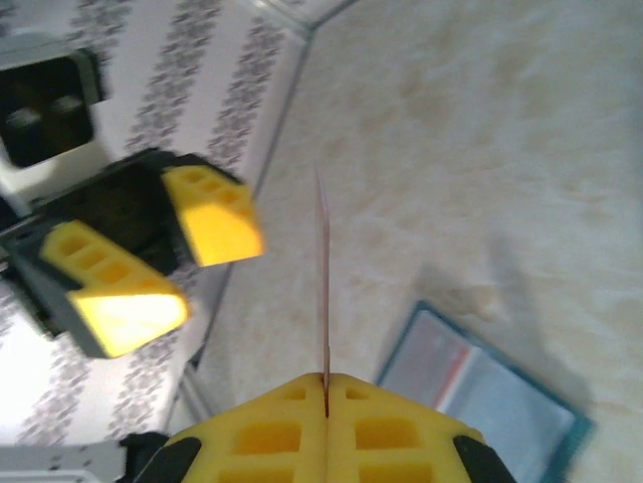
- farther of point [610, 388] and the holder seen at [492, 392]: the holder seen at [492, 392]
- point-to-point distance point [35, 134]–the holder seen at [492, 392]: 0.300 m
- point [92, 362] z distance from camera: 0.711 m
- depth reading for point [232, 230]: 0.192 m
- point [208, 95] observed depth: 0.758 m
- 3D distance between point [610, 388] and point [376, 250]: 0.243 m
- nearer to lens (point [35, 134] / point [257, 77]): point [35, 134]
